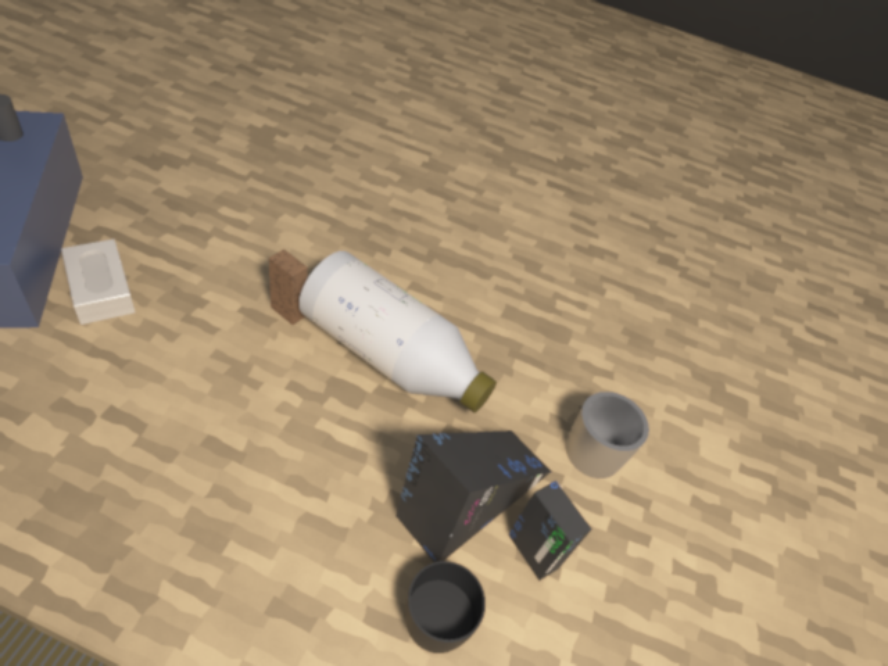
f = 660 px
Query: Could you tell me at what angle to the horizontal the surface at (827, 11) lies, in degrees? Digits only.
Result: 90
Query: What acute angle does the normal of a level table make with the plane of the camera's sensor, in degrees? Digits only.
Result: 49
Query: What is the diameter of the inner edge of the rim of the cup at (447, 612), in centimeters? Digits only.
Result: 4.5
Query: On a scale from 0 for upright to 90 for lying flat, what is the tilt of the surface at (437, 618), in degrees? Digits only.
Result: 90
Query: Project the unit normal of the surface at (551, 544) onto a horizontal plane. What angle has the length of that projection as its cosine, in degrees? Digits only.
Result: 0
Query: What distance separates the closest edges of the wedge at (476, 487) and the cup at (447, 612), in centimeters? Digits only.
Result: 0.9
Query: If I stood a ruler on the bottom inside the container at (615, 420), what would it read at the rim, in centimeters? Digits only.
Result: 4.4
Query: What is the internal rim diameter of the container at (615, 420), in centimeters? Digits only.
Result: 4.3
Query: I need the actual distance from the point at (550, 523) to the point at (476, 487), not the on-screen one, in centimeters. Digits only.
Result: 6.8
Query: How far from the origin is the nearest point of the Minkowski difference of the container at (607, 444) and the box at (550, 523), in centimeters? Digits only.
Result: 6.2
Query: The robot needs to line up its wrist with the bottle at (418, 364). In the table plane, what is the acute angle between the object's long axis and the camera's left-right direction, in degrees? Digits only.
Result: 37
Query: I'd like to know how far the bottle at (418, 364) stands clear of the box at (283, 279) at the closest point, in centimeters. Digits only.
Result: 0.5
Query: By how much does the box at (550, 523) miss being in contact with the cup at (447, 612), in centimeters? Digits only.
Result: 4.9
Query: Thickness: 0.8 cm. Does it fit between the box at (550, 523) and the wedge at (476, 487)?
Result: yes
